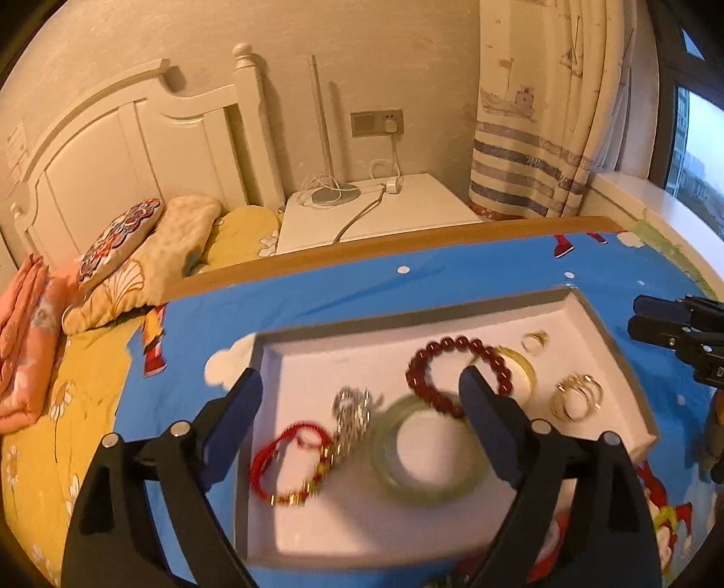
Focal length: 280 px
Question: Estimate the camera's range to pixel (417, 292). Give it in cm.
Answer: Roughly 26.4 cm.

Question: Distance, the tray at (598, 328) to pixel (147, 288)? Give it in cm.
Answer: Looks like 78.9 cm.

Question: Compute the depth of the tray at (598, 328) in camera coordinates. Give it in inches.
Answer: Approximately 7.0 in.

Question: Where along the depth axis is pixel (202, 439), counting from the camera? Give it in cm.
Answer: 6.5 cm.

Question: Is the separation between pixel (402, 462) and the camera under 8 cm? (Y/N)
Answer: N

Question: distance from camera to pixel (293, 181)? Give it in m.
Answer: I'd say 0.891 m.

